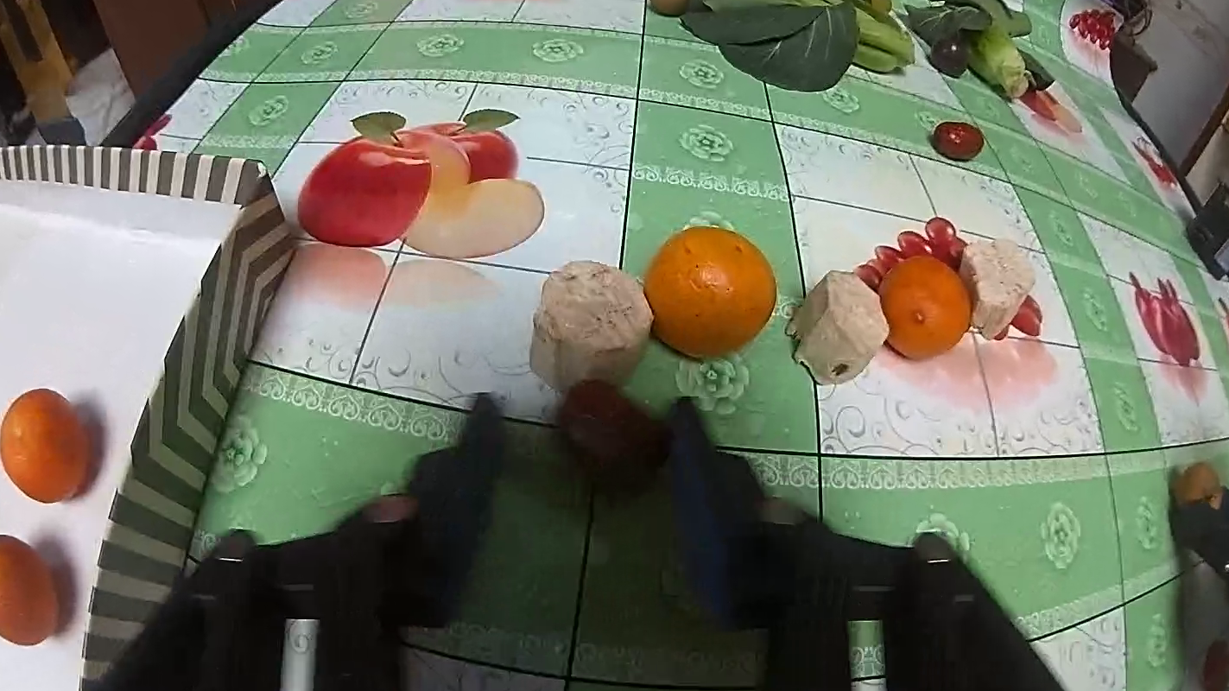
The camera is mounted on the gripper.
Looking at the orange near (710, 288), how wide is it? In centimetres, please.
Around 3.2 centimetres
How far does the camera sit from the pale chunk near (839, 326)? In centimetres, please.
Around 12.6 centimetres
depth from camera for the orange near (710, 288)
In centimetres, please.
Around 12.5 centimetres
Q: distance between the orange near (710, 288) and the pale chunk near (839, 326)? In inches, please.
Around 1.5 inches
